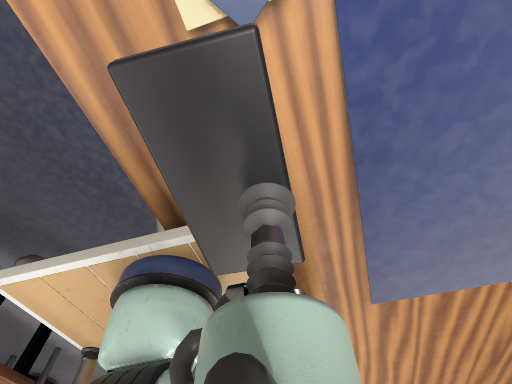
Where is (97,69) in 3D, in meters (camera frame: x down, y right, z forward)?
(-0.211, -0.273, 0.500)

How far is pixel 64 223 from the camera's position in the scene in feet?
5.649

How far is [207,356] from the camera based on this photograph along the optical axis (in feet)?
0.212

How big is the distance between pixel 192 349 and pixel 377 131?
0.560 metres

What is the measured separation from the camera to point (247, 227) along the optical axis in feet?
0.371

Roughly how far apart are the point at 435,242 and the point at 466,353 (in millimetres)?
744

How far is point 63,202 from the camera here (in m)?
1.626

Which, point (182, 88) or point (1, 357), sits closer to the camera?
point (182, 88)

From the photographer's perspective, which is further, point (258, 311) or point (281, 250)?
point (281, 250)

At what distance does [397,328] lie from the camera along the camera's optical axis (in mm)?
1026

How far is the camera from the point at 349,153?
601 mm

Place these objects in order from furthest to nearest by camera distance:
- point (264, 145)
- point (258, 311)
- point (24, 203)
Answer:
point (24, 203) → point (264, 145) → point (258, 311)

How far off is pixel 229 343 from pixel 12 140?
179.2 centimetres

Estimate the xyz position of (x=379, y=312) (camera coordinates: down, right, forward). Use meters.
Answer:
(0.400, 0.410, 0.963)

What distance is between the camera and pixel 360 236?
0.748 m

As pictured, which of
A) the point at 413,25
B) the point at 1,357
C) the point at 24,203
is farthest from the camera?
the point at 1,357

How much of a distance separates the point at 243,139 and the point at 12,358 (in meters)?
3.777

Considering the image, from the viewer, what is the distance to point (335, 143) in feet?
1.927

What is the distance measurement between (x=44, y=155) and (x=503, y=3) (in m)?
1.748

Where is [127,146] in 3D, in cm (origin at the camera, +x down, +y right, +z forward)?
(-9.2, -26.1, 59.0)

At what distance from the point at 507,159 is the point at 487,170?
3.9 centimetres

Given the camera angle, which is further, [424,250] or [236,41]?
[424,250]

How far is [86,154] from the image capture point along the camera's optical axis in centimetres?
144.2
